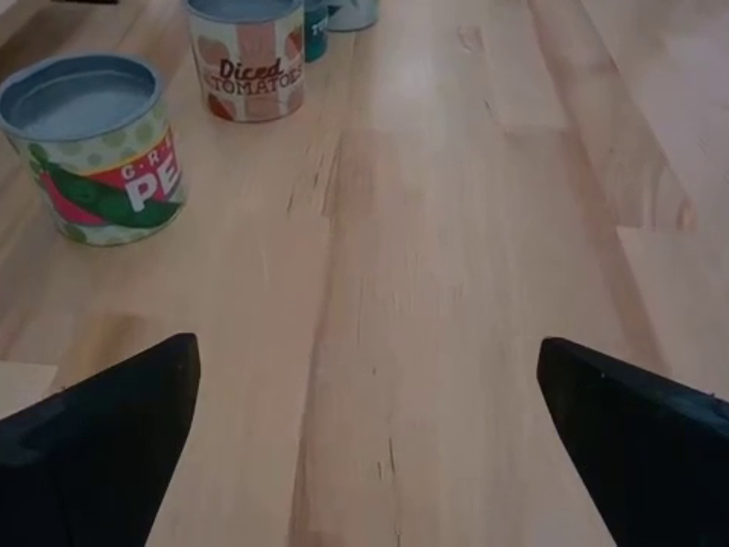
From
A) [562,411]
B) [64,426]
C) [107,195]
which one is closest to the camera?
[64,426]

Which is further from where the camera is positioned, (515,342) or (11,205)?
(11,205)

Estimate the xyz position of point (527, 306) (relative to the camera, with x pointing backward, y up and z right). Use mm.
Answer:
(-215, -14, 70)

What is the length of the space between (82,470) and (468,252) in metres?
0.194

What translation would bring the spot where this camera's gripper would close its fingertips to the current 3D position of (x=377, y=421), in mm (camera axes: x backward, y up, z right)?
(-66, -33, 1)

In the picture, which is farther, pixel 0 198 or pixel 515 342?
pixel 0 198

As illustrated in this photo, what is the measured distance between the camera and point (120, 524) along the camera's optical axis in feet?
0.233

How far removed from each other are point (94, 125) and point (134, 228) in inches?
1.80

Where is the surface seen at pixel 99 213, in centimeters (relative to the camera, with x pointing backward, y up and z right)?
(-20.2, 2.5, -11.3)

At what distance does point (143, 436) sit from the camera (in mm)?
77

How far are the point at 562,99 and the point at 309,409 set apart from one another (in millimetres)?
264

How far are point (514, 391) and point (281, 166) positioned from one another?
6.30 inches

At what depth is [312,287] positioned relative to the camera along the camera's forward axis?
0.211 m

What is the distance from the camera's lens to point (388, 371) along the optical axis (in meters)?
0.190

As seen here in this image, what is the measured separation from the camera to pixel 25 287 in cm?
19.8

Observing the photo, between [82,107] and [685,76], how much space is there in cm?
38.4

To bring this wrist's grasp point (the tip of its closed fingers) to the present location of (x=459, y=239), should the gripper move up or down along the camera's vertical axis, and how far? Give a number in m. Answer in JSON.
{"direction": "up", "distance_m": 0.036}

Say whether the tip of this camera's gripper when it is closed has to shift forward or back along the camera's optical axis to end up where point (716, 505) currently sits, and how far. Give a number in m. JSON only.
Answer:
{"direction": "back", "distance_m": 0.041}

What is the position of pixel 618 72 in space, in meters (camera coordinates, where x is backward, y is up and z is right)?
(-0.354, 0.141, 0.178)

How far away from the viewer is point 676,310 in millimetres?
220

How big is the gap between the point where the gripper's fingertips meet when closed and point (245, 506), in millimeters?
82

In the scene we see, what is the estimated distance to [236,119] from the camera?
281mm

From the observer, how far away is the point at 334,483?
0.161 metres

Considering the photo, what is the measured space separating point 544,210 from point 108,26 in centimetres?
32.6

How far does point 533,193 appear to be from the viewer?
263mm

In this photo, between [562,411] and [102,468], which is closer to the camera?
[102,468]

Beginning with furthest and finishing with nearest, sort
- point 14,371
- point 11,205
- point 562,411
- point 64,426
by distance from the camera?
point 11,205, point 14,371, point 562,411, point 64,426
